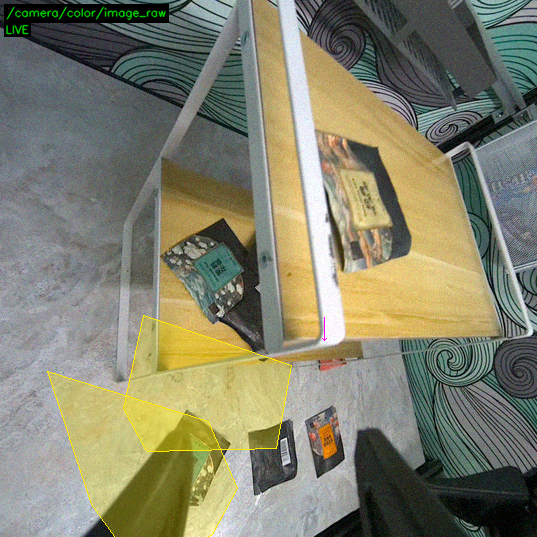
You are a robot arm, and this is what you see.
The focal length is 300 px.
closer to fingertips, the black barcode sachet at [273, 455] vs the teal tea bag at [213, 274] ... The teal tea bag
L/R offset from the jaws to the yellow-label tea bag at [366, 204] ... 0.057 m right
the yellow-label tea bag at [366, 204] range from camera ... 0.187 m
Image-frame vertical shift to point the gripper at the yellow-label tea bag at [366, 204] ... Up
